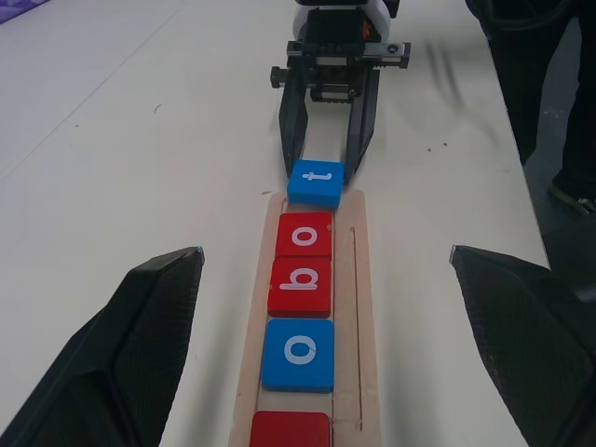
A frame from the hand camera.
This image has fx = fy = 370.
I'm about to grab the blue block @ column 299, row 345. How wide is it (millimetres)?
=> Probably around 29 mm.
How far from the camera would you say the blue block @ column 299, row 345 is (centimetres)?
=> It's roughly 15.2 cm from the lens.
